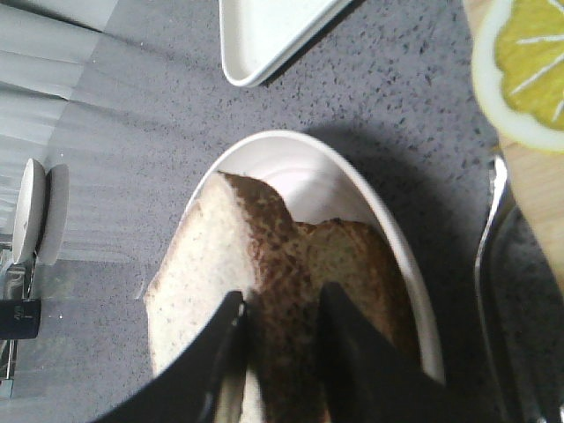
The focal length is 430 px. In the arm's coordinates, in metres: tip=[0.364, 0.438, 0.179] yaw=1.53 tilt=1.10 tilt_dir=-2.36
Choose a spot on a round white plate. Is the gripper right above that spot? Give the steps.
Round white plate: pixel (320, 187)
Spot straight below the gripper: (396, 320)
Gap right in the image ≈ -0.041 m
Gap up in the image ≈ 0.058 m
Image right, in the arm's axes = (cos(yaw), sin(yaw)) = (cos(1.53), sin(1.53)) = (0.041, 0.999)
Image up, in the arm's axes = (-sin(yaw), cos(yaw)) = (-0.999, 0.041)
Move = gap right × image right + gap up × image up = -0.041 × (0.041, 0.999) + 0.058 × (-0.999, 0.041) = (-0.060, -0.039) m
New position = tip + move = (0.364, 0.438) + (-0.060, -0.039) = (0.304, 0.399) m
Length of the move = √((-0.060)² + (-0.039)²) = 0.072 m
Lined up (within 0.02 m)? 0.072 ≥ 0.02, so no
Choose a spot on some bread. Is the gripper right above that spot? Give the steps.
Bread: pixel (238, 240)
Spot straight below the gripper: (396, 320)
Gap right in the image ≈ -0.016 m
Gap up in the image ≈ 0.024 m
Image right, in the arm's axes = (cos(yaw), sin(yaw)) = (cos(1.53), sin(1.53)) = (0.041, 0.999)
Image up, in the arm's axes = (-sin(yaw), cos(yaw)) = (-0.999, 0.041)
Move = gap right × image right + gap up × image up = -0.016 × (0.041, 0.999) + 0.024 × (-0.999, 0.041) = (-0.025, -0.015) m
New position = tip + move = (0.364, 0.438) + (-0.025, -0.015) = (0.339, 0.423) m
Length of the move = √((-0.025)² + (-0.015)²) = 0.029 m
Lined up (within 0.02 m)? 0.029 ≥ 0.02, so no
